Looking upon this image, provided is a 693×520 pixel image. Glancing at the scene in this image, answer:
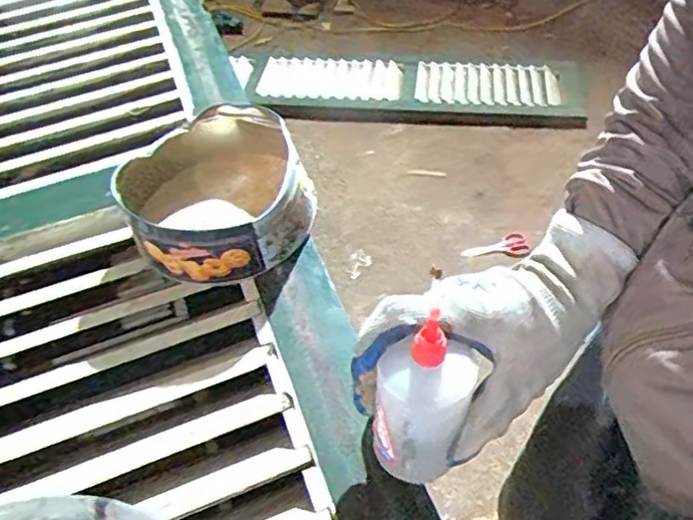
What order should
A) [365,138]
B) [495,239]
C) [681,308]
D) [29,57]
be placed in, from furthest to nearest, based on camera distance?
[365,138]
[495,239]
[29,57]
[681,308]

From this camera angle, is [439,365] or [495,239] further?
[495,239]

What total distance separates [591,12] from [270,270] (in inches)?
94.20

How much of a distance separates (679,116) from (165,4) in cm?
66.9

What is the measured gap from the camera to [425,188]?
1.814 m

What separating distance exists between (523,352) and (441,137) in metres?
1.659

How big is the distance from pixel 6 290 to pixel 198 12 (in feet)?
1.469

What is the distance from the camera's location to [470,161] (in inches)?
74.70

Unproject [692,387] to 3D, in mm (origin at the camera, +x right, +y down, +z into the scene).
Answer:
(172, 64, 306)

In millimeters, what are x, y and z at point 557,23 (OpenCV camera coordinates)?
(807, -906, 2393)

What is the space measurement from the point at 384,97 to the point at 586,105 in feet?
2.120

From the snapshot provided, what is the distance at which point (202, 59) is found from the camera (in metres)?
0.717

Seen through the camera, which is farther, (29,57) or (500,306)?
(29,57)

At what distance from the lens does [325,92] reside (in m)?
2.026

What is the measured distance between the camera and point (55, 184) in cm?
60.3

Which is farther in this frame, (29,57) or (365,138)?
(365,138)

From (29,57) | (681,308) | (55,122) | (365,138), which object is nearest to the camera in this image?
(681,308)

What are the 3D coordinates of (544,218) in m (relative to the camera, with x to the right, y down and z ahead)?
(0.547, -0.115, 1.731)

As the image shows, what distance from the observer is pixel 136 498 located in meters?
0.409

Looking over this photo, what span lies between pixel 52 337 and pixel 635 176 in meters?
0.417

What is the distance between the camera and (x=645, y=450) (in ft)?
1.101

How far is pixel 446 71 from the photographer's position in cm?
209.7

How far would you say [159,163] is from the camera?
1.888ft
